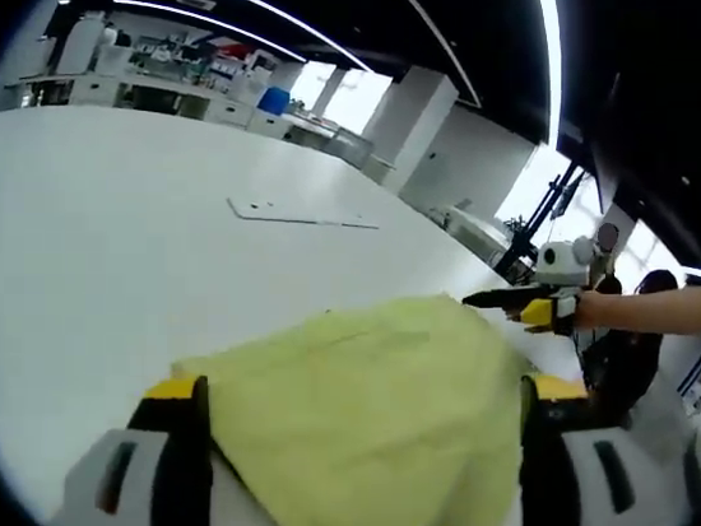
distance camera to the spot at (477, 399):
0.213 meters
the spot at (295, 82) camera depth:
5.957 meters
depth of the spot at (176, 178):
0.294 meters
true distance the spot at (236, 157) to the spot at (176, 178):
0.218 meters
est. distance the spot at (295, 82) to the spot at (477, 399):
7.803 meters
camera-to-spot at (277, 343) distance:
0.172 meters
